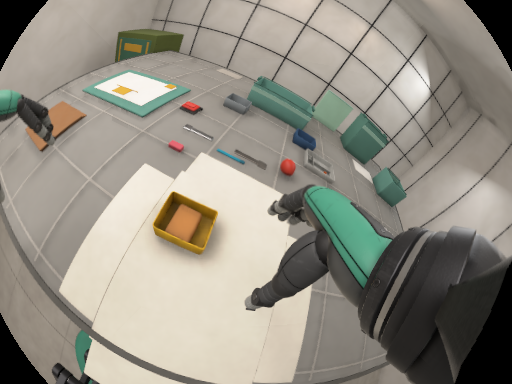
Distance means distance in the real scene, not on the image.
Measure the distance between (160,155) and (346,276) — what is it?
535mm

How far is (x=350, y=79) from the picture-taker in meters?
1.49

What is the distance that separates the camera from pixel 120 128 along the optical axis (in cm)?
43.6

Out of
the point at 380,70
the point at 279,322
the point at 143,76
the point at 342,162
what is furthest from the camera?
the point at 380,70

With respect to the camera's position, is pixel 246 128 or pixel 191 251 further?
pixel 246 128

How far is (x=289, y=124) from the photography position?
3.089 feet

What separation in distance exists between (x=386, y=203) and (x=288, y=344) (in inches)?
47.35

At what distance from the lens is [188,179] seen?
0.45 m

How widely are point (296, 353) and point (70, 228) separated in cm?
62.8

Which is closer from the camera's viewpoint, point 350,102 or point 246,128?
point 246,128

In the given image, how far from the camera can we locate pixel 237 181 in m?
0.52

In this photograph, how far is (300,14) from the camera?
1082 millimetres

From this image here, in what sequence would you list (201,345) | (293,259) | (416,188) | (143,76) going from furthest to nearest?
(416,188) → (143,76) → (201,345) → (293,259)

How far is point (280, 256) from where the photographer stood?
1.427ft

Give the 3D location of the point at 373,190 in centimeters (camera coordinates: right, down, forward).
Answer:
(83.5, -1.1, 101.2)

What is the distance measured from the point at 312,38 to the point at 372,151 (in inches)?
56.07

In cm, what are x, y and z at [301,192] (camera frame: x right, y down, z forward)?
(4.0, 0.0, 14.6)

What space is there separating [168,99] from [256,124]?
1.436 feet

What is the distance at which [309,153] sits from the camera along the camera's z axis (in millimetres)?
819

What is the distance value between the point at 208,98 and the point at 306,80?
1504mm

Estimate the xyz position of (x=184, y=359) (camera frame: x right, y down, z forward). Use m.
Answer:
(-0.141, 0.331, 0.198)

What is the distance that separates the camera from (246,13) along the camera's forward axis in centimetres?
117.8

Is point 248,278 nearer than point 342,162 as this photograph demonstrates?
Yes
